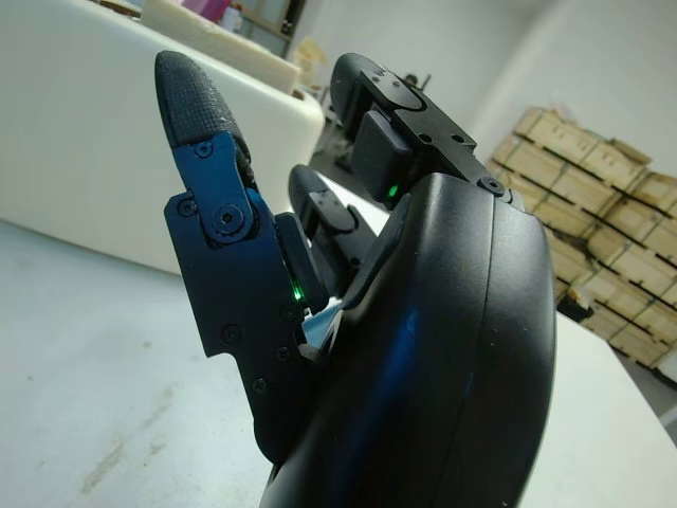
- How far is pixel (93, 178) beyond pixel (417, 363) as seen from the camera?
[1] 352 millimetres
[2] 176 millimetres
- [2] 176 millimetres
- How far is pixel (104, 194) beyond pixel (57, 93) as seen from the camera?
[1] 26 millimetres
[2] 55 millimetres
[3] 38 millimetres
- [3] 38 millimetres
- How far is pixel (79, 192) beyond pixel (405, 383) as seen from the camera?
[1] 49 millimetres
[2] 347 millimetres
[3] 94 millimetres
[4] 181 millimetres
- [4] 181 millimetres
